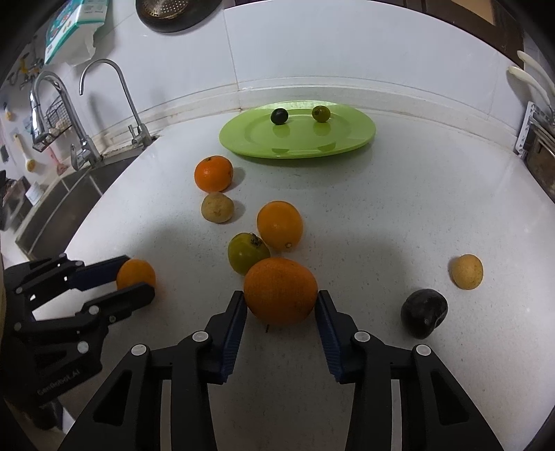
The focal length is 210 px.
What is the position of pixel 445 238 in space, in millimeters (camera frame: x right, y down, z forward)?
(143, 0, 145)

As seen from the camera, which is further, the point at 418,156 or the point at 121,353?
the point at 418,156

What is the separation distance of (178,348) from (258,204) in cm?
14.7

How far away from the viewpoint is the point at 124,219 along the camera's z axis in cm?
21.2

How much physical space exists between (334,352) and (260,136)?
28.0 centimetres

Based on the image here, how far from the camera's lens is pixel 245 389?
9.9cm

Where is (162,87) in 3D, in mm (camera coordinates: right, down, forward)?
(-285, -365, 363)

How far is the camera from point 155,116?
1.361 feet

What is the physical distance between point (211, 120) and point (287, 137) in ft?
0.730

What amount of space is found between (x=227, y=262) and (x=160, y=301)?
0.063m

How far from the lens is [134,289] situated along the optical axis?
0.360 feet

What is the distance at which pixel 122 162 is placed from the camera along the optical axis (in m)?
0.383

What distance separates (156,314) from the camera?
5.25 inches

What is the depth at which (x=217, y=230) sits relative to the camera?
0.178 metres

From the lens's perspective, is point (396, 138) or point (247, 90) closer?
point (396, 138)

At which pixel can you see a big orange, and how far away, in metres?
[280, 291], 0.099 metres

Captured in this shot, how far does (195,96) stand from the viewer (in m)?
0.383

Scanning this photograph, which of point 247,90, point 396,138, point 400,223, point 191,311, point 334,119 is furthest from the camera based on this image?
point 247,90
